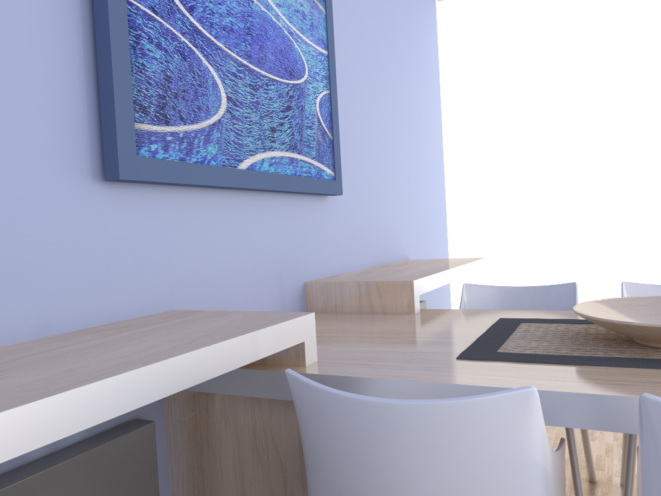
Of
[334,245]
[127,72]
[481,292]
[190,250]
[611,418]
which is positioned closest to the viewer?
[611,418]

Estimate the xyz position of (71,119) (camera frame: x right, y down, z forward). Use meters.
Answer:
(-0.61, -0.30, 1.36)

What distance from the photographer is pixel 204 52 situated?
169 cm

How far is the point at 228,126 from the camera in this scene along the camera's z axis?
5.86ft

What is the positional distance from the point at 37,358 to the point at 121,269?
1.50ft

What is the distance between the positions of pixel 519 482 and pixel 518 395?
145mm

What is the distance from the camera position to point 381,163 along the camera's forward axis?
311cm

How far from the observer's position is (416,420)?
2.90ft

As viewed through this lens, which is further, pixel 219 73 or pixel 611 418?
pixel 219 73

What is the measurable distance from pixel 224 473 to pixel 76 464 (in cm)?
40

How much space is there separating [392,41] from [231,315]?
241cm

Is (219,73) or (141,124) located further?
(219,73)

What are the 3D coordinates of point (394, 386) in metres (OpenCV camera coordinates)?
(0.13, 0.29, 1.21)

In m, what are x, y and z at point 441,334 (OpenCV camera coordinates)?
(0.32, 0.25, 1.68)

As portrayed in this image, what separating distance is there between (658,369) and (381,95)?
2.30 metres

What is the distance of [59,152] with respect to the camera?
1322mm

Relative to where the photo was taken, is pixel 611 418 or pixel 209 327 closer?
pixel 611 418

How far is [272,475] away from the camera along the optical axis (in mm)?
1438

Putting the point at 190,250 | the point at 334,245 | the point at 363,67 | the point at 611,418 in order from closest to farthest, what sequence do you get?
the point at 611,418, the point at 190,250, the point at 334,245, the point at 363,67

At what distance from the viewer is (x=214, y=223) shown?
1816 mm

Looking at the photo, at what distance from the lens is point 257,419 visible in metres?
1.45

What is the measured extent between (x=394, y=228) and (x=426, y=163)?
0.80 meters

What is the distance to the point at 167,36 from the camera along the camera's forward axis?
1.56m
